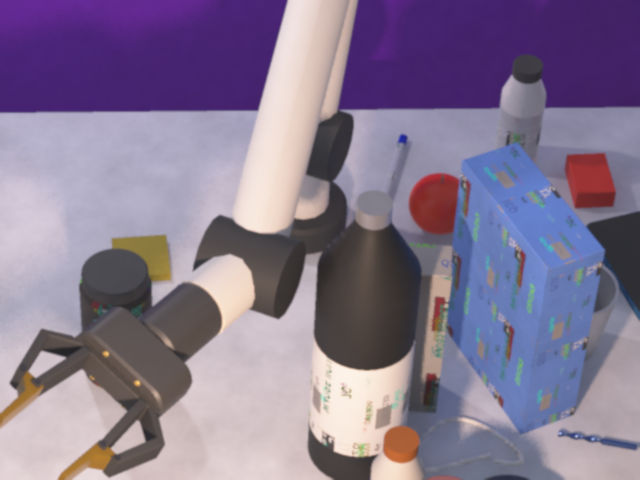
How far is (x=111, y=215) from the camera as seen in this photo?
2166mm

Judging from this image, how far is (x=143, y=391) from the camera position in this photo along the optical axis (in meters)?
1.684

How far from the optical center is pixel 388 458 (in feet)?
5.924

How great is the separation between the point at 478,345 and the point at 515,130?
28.1 cm

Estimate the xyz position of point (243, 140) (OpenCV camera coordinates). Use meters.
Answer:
(-0.080, -0.104, 2.251)

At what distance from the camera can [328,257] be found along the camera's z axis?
178.8 cm

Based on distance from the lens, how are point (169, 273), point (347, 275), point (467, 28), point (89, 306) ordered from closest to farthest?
1. point (347, 275)
2. point (89, 306)
3. point (169, 273)
4. point (467, 28)

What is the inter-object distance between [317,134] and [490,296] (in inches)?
9.28

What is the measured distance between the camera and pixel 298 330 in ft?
6.777

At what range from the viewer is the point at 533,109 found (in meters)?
2.172

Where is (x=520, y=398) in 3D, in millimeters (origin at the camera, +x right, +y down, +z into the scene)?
(182, 144, 1960)

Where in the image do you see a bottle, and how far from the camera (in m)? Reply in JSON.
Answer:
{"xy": [362, 340], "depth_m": 1.800}

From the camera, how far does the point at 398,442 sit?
1803 mm

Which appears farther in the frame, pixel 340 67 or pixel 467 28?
pixel 467 28

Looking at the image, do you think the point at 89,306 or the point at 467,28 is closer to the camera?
the point at 89,306

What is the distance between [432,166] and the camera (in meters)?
2.234

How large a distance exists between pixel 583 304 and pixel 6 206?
24.45 inches

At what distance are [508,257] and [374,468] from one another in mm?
224
